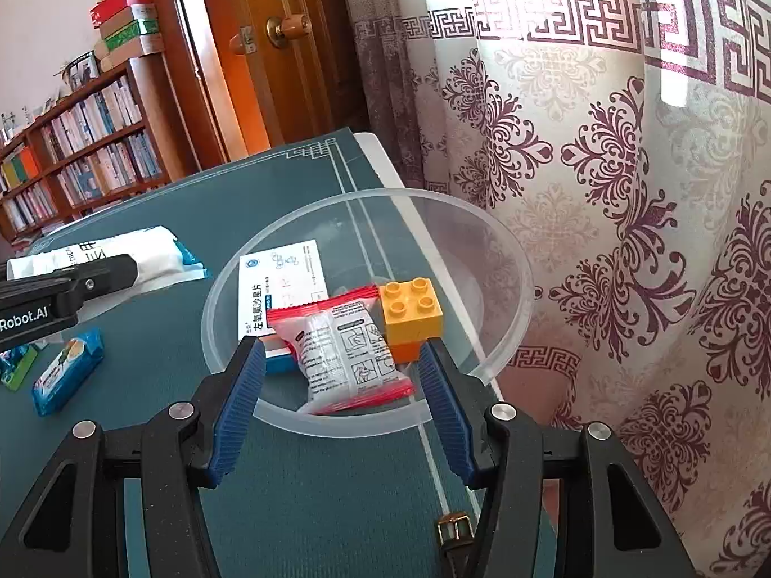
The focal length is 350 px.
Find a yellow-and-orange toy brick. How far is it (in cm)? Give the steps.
Location: (409, 315)
Opposite edges: (383, 325), (443, 316)
Size in the image = sqrt((443 - 383)**2 + (325 - 316)**2) = 61 px
True size ~ 3.3 cm
Distance from the camera = focal length * true size / size in the image = 350 * 3.3 / 61 = 18.9 cm
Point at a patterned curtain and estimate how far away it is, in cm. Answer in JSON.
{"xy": [620, 152], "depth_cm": 21.2}
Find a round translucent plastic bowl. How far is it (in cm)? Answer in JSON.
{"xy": [470, 275], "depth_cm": 24.9}
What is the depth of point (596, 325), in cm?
16.1
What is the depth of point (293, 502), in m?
0.15
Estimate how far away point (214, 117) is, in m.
1.37
